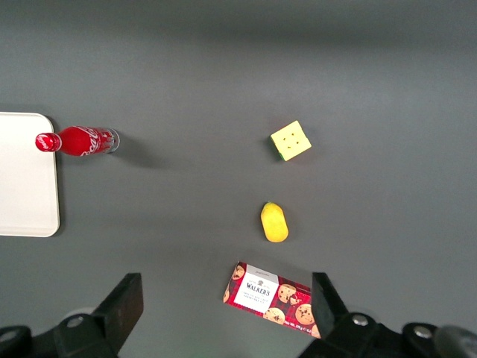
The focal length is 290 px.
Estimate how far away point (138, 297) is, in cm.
13.8
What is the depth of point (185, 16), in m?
0.561
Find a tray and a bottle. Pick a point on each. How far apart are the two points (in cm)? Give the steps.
Tray: at (28, 188), depth ≈ 61.6 cm
Bottle: at (77, 141), depth ≈ 44.4 cm
Gap across the image ≈ 22.0 cm
Depth gap = 61.6 − 44.4 = 17.2 cm
Straight-line distance = √(gap across the image² + depth gap²) = √(22.0² + 17.2²) = 27.9 cm
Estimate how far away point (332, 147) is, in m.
0.591
